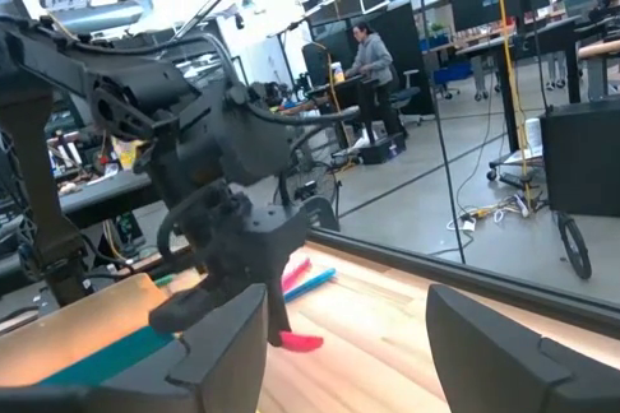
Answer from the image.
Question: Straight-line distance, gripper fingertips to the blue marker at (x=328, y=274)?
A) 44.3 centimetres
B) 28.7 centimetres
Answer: A

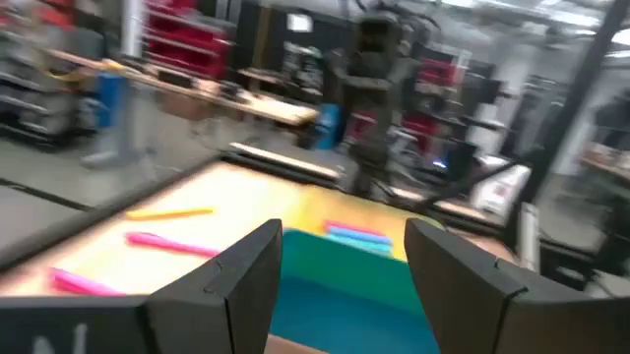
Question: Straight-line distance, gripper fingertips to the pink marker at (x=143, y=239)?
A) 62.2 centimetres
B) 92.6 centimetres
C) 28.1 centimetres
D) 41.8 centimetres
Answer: D

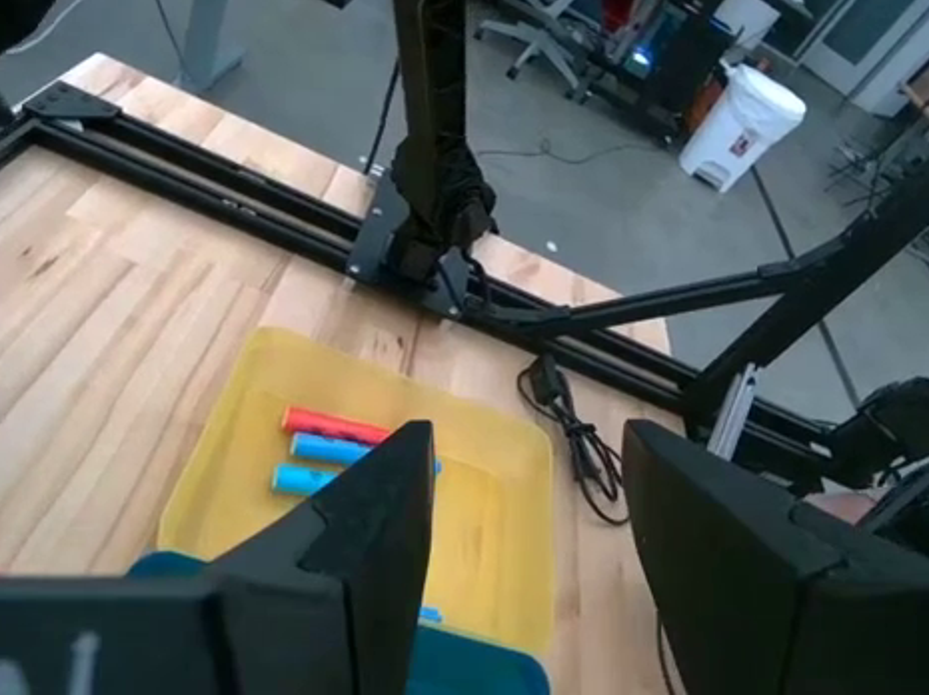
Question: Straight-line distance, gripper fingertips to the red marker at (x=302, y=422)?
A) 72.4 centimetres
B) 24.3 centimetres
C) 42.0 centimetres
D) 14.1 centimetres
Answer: C

